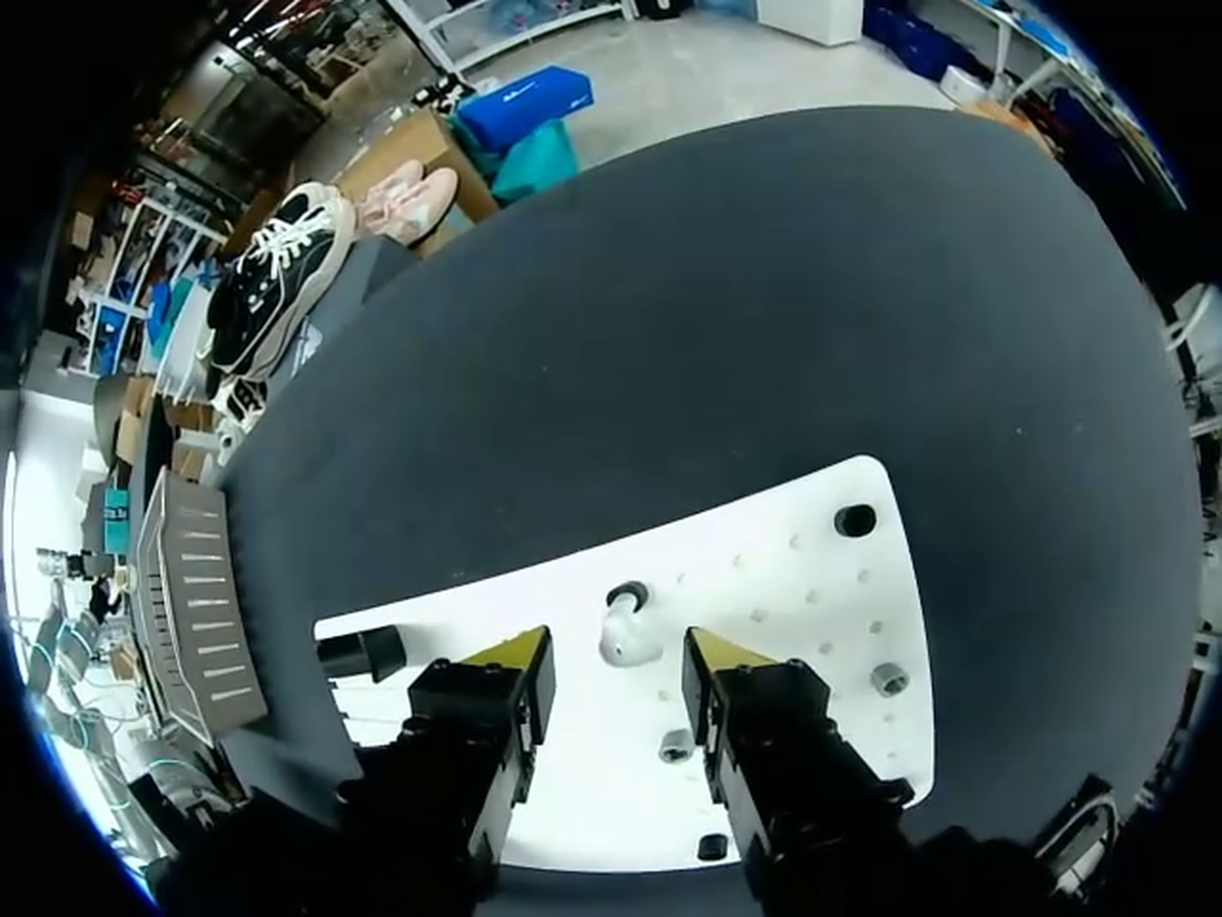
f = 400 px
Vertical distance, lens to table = 145 mm.
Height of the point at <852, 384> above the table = 0 mm.
